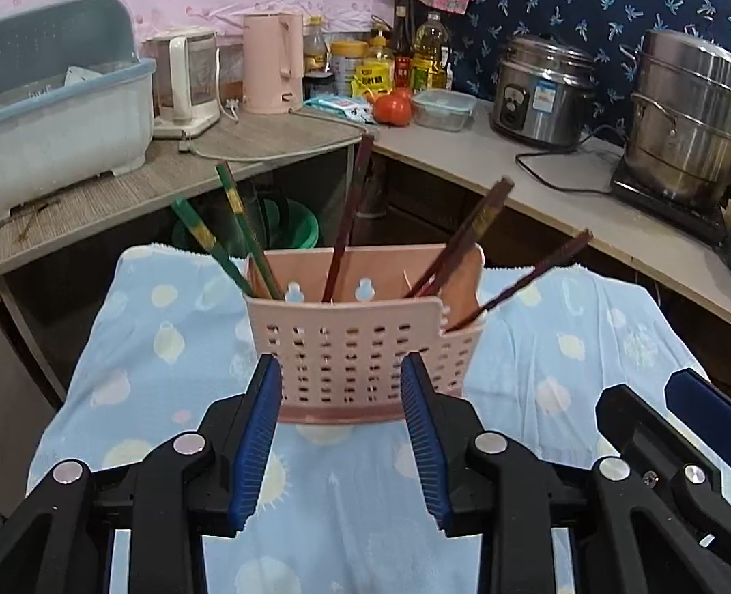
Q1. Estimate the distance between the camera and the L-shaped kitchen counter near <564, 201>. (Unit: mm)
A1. 701 mm

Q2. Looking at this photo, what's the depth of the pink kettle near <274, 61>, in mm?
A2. 809 mm

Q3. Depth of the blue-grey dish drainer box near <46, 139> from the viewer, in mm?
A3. 453 mm

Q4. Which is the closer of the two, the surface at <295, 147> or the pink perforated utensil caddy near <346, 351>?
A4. The pink perforated utensil caddy near <346, 351>

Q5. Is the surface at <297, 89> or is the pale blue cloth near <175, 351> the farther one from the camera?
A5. The surface at <297, 89>

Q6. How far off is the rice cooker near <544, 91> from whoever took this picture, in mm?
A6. 812 mm

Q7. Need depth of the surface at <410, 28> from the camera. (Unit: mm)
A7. 1032 mm

